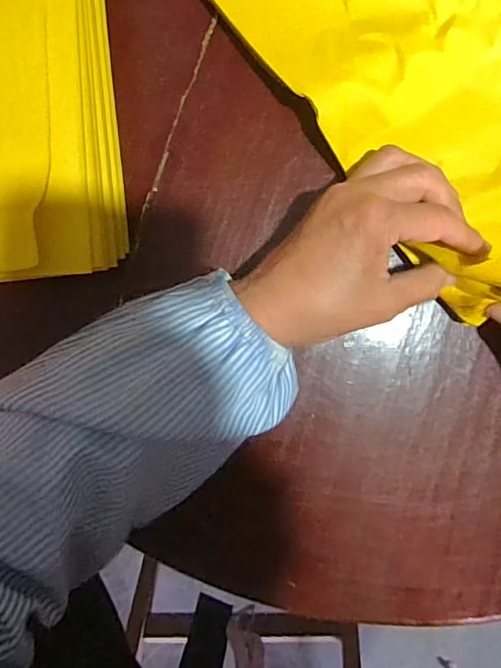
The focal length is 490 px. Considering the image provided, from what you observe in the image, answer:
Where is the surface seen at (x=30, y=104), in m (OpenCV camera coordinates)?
(-0.116, -0.123, 0.237)

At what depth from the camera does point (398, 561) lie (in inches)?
13.62

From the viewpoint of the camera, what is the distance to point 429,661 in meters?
0.877

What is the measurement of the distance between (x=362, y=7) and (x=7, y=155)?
0.242 metres

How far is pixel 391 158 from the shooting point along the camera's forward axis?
11.01 inches

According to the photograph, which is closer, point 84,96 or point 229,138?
point 84,96

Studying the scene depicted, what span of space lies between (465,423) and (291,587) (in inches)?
6.04

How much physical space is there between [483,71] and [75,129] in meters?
0.258

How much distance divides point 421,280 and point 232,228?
0.124 m

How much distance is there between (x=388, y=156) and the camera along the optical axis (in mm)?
280

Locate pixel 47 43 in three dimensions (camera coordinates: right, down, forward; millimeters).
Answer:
(-111, -159, 237)

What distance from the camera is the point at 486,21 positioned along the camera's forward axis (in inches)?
11.00

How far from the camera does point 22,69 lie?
233mm

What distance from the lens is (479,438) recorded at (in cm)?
33.8

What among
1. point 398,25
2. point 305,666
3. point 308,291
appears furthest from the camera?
point 305,666

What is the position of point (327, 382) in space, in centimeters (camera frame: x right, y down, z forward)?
(5.0, 2.6, 33.0)

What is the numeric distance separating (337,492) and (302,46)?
29.0 centimetres

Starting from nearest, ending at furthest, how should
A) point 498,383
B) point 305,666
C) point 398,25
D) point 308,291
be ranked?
point 308,291 → point 398,25 → point 498,383 → point 305,666

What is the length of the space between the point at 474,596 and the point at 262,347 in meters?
0.222

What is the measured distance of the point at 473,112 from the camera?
0.295 metres

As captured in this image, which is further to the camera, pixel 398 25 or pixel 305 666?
pixel 305 666

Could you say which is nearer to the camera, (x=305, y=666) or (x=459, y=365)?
(x=459, y=365)

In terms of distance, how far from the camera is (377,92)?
0.940ft
